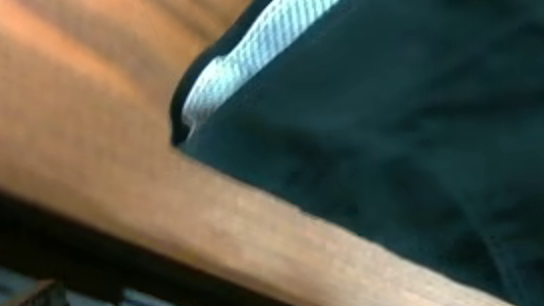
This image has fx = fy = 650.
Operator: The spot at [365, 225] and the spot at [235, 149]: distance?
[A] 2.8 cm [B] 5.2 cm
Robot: B
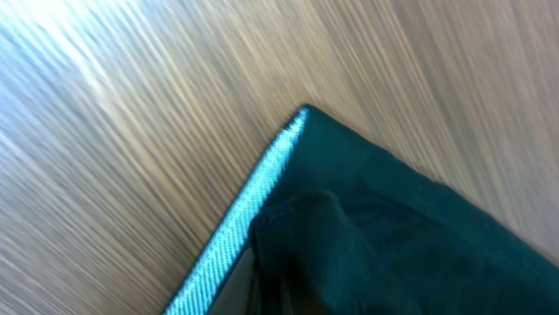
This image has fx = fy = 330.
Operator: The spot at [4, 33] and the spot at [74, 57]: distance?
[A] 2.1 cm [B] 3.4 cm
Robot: A
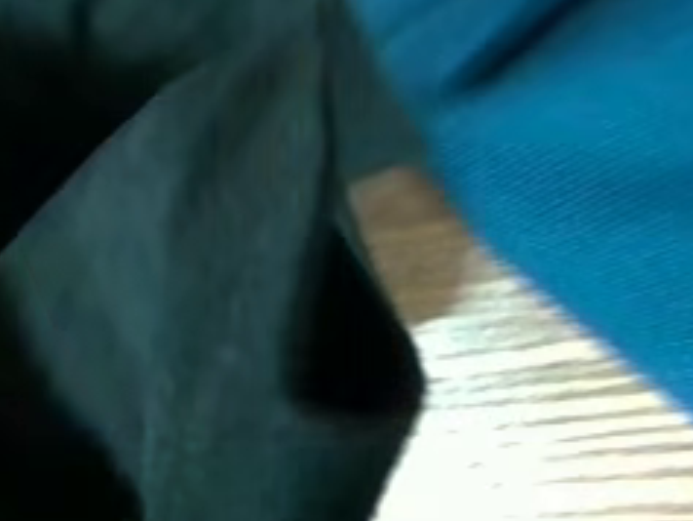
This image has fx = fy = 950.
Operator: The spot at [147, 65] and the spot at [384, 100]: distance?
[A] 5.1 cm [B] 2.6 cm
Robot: A
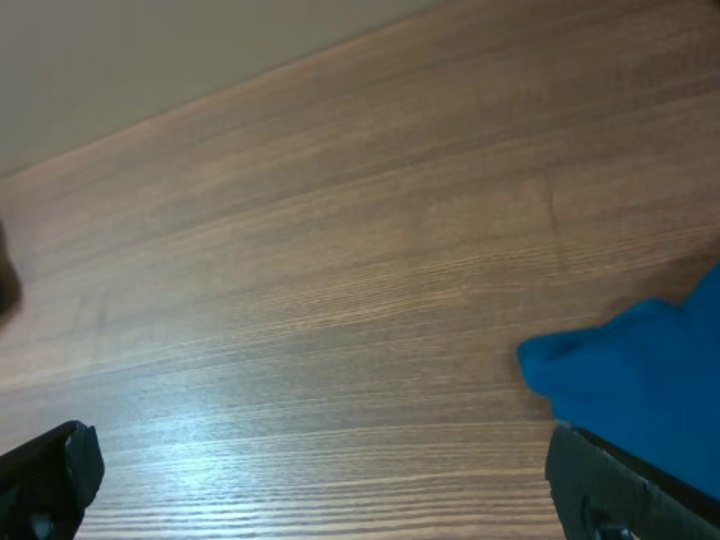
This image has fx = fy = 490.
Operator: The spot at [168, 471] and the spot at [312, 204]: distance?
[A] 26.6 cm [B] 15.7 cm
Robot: A
